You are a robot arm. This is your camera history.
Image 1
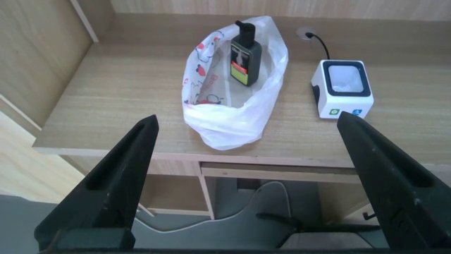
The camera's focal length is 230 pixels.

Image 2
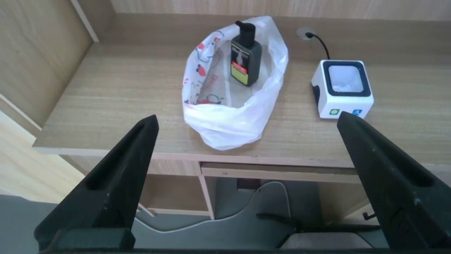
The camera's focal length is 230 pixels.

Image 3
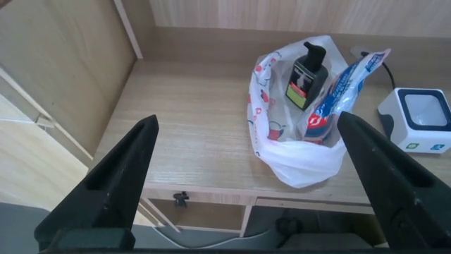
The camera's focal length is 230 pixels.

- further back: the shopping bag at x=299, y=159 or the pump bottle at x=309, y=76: The pump bottle
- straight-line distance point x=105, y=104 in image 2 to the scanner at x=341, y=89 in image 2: 49.6 cm
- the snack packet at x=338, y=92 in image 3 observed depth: 36.1 cm
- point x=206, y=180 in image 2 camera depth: 66.1 cm
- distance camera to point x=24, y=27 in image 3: 31.6 cm
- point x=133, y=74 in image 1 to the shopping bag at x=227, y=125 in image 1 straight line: 30.1 cm
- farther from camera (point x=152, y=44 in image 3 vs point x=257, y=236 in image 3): Point x=257, y=236 in image 3
